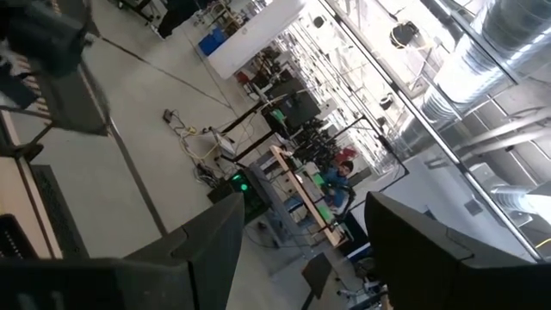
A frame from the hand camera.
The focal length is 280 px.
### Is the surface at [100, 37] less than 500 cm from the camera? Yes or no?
Yes.

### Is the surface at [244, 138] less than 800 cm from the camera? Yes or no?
Yes.

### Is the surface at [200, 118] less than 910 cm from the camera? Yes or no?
Yes.

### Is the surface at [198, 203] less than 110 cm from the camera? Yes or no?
No.

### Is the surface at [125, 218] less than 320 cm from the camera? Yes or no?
Yes.

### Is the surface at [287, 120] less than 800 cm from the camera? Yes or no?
Yes.

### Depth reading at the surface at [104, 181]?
191 cm.

